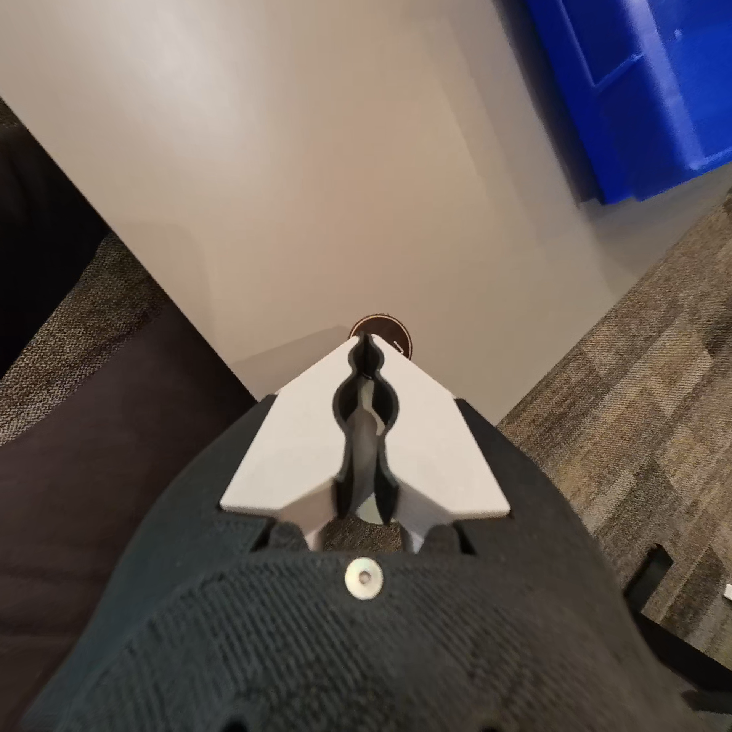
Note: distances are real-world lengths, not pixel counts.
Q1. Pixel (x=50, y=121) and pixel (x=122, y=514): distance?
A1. 21.1 centimeters

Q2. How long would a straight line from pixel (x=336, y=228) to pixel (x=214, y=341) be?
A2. 8.0 centimeters

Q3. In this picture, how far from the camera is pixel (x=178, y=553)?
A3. 5.6 centimeters

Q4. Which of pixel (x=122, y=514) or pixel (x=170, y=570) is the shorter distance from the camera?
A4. pixel (x=170, y=570)

